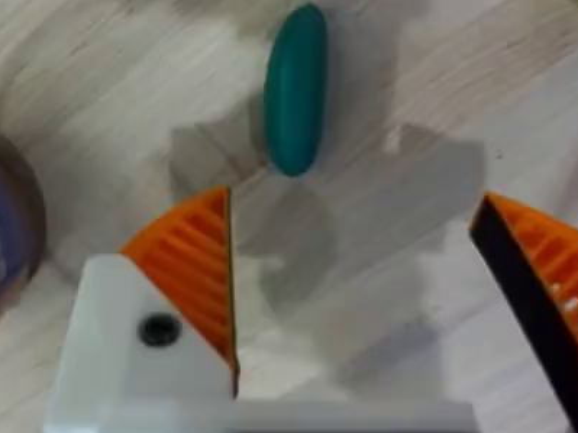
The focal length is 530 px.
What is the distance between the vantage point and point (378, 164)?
1.075 ft

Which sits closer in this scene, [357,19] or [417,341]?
[357,19]

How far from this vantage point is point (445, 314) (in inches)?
13.58

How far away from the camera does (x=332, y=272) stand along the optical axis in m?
0.337

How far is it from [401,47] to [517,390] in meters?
0.227

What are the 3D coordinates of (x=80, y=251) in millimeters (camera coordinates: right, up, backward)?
(-135, -23, -328)

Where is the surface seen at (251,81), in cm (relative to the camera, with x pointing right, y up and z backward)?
(-2.3, 8.1, -31.6)

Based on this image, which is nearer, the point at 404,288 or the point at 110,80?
the point at 110,80

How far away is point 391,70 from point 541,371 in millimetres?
211

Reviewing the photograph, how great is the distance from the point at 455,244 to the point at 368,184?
0.212 feet

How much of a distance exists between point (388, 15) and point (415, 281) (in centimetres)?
16.0

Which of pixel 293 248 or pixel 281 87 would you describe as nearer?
pixel 281 87

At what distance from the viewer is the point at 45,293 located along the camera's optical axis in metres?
0.331

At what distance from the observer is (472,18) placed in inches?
12.52

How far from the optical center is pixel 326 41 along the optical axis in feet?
0.986

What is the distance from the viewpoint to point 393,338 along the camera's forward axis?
346 mm

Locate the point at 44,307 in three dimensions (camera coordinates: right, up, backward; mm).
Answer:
(-162, -61, -333)

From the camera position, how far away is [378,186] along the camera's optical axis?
0.330 m

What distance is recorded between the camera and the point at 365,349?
0.346 metres

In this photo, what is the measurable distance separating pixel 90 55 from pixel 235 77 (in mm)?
89

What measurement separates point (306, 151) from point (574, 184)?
0.164m
